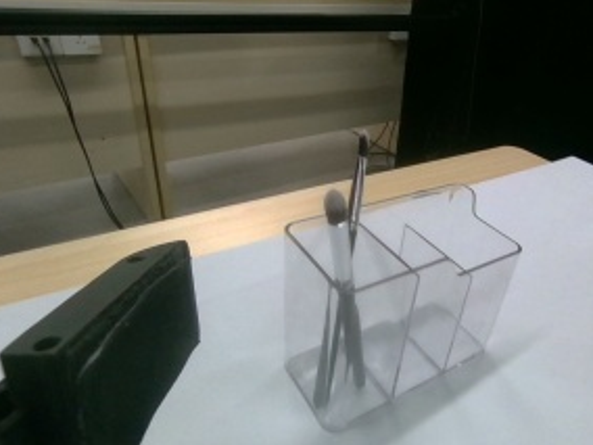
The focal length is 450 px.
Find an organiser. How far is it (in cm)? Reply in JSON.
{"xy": [410, 299], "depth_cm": 22.0}
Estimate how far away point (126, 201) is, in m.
1.64
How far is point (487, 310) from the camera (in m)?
0.28
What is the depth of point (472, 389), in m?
0.28
